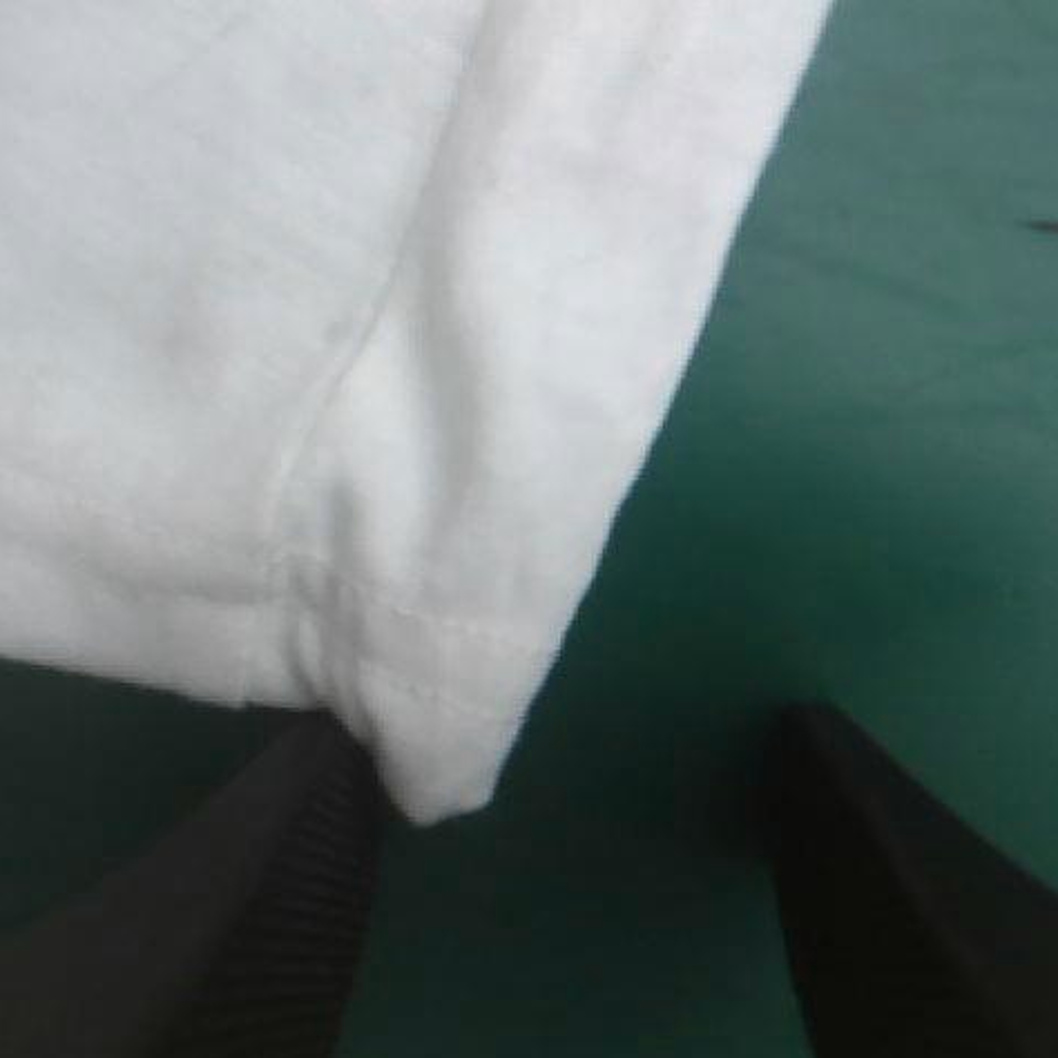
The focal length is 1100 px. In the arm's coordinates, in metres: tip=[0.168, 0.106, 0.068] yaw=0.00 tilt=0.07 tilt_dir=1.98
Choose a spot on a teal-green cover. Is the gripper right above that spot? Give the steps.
Teal-green cover: at (1014, 492)
Going straight down, the gripper lands at: (576, 773)
Offset right in the image: about 0.042 m
Offset up in the image: about 0.034 m
Image right, in the arm's axes = (cos(yaw), sin(yaw)) = (cos(0.00), sin(0.00)) = (1.000, 0.000)
Image up, in the arm's axes = (-sin(yaw), cos(yaw)) = (0.000, 1.000)
Move = offset right * image right + offset up * image up = 0.042 * (1.000, 0.000) + 0.034 * (0.000, 1.000) = (0.042, 0.034) m
Target = tip + move = (0.168, 0.106) + (0.042, 0.034) = (0.210, 0.140) m
Distance to move = sqrt(0.042^2 + 0.034^2) = 0.054 m
Lined up (within 0.02 m)? 0.054 >= 0.02, so no
